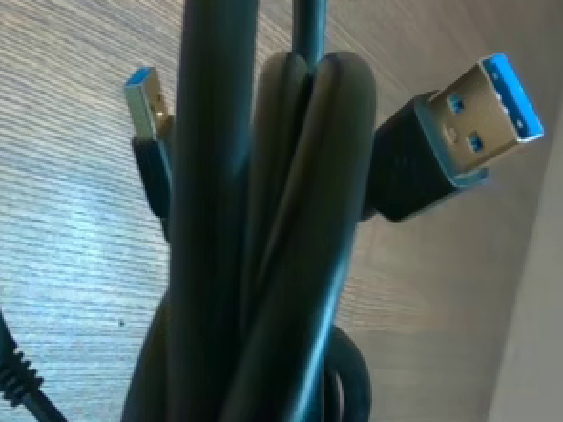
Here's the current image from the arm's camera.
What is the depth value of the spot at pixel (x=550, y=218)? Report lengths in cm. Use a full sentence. Relative to the camera, the spot at pixel (x=550, y=218) sits at a depth of 83 cm.
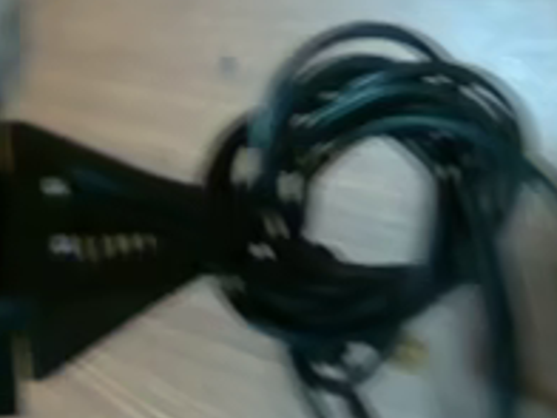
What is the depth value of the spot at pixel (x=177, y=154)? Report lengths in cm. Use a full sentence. Relative to the camera, the spot at pixel (x=177, y=154) sits at a depth of 53 cm.
